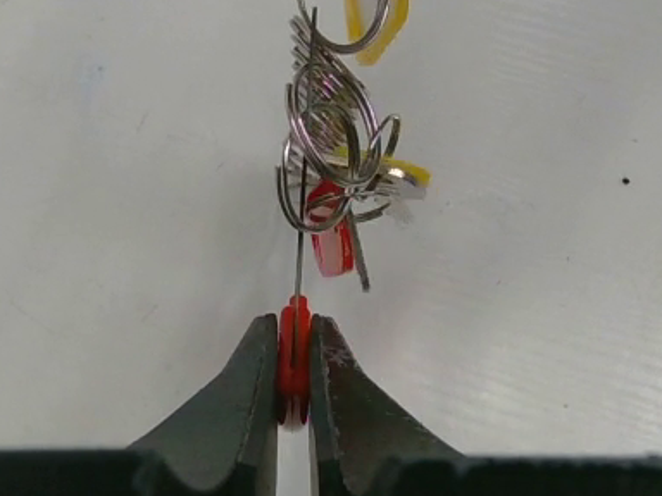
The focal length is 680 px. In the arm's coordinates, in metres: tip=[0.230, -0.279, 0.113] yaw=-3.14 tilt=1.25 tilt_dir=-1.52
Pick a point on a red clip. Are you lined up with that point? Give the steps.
Red clip: at (292, 372)
Going straight down, the gripper lands at: (327, 406)
Gap right in the image ≈ 0.006 m, ignoring height (the point only appears left of the landing spot because of the viewpoint)
Gap up in the image ≈ -0.012 m, ignoring height (the point only appears above the landing spot because of the viewpoint)
Image right, in the arm's axes = (cos(yaw), sin(yaw)) = (cos(-3.14), sin(-3.14)) = (-1.000, -0.002)
Image up, in the arm's axes = (-sin(yaw), cos(yaw)) = (0.002, -1.000)
Move = gap right · image right + gap up · image up = 0.006 · (-1.000, -0.002) + (-0.012) · (0.002, -1.000) = (-0.006, 0.012) m
New position = tip + move = (0.230, -0.279) + (-0.006, 0.012) = (0.224, -0.267) m
Distance to move = √((-0.006)² + 0.012²) = 0.013 m
Lined up (within 0.02 m)? 0.013 < 0.02, so yes
